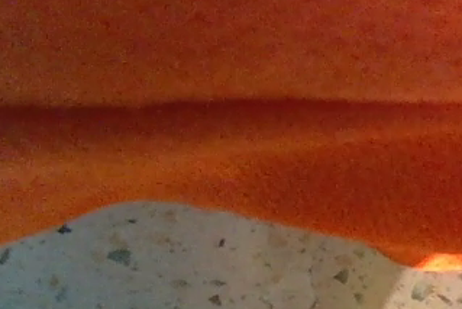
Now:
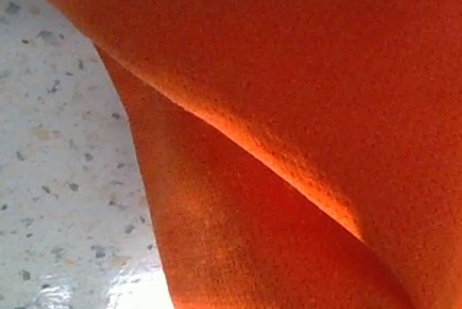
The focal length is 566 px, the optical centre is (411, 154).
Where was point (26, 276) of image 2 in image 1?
out of view
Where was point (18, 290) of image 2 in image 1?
out of view
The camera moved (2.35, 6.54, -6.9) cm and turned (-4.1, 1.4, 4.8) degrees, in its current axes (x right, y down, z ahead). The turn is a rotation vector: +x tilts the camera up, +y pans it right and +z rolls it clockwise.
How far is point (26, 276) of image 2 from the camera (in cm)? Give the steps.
Same point in image 1: out of view, so can't triangulate
Depth ≈ 15.8 cm
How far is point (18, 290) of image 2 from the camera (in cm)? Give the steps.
Same point in image 1: out of view, so can't triangulate
Depth ≈ 15.9 cm
